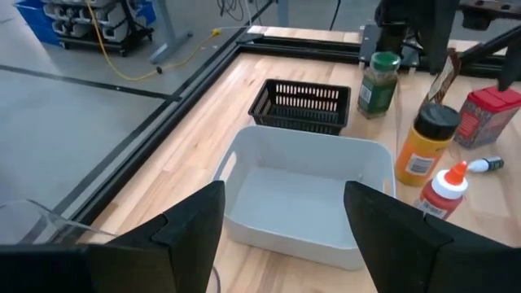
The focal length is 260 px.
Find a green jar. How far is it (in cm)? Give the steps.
Location: (378, 81)
Opposite edges: (371, 117), (386, 51)
Size in pixels = sqrt((386 - 371)**2 + (117 - 51)**2) = 68 px
Real size ~ 11.2 cm
Distance = focal length * real size / size in pixels = 260 * 11.2 / 68 = 42.8 cm
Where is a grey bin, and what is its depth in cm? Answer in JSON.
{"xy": [301, 204], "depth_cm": 35.9}
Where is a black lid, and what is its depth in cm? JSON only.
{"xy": [438, 120], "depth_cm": 29.8}
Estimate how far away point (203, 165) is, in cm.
42.5
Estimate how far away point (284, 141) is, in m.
0.360
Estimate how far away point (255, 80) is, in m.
0.596
